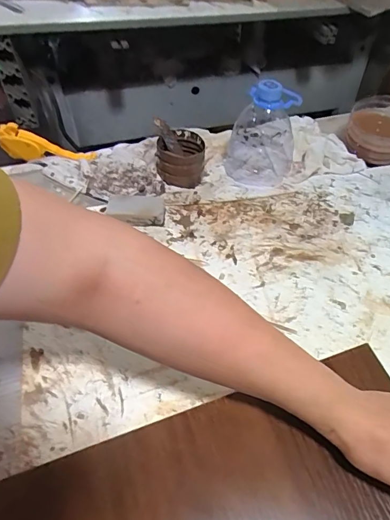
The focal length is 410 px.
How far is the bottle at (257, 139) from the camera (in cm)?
56.8
